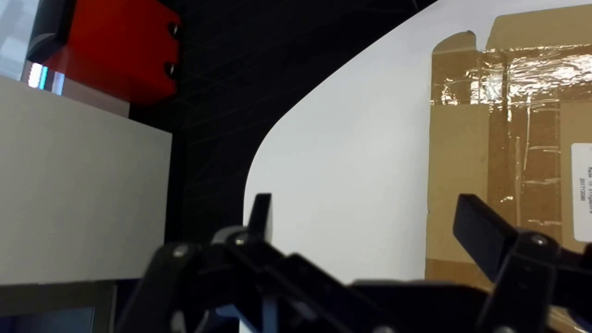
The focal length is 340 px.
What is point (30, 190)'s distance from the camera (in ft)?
3.995

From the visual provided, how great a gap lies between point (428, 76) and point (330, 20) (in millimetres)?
1193

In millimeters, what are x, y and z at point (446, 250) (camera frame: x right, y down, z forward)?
(134, 75, 307)

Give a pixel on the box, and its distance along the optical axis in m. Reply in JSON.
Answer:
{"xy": [460, 175], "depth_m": 0.316}

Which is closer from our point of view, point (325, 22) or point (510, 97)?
point (510, 97)

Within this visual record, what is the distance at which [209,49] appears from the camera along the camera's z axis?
73.90 inches

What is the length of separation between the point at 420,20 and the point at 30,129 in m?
1.414

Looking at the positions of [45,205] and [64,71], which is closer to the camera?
[45,205]

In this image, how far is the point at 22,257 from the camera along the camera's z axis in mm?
1164

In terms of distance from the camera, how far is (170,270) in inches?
3.85

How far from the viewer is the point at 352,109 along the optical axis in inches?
17.51

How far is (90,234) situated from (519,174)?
1.514 m

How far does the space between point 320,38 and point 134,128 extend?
3.182 feet

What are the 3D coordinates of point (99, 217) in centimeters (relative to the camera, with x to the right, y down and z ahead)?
(-82.9, 20.7, 141.7)

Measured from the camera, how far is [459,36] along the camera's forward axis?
35.4 cm

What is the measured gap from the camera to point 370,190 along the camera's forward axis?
1.346 feet

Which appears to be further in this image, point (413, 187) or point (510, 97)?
point (413, 187)

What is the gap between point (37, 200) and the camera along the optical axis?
4.042 feet
